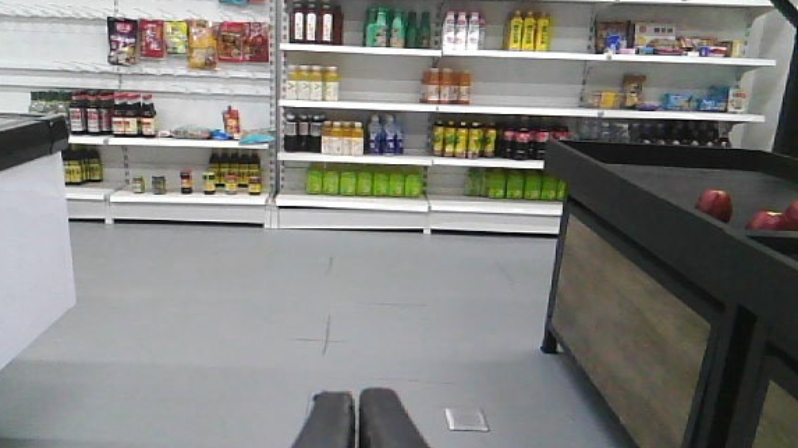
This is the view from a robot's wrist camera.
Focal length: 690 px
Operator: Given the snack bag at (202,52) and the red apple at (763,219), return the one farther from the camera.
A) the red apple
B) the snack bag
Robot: B) the snack bag
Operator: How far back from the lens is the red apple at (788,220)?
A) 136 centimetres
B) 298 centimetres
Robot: A) 136 centimetres
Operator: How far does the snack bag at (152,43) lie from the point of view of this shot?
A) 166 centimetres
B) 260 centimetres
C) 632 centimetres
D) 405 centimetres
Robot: D) 405 centimetres
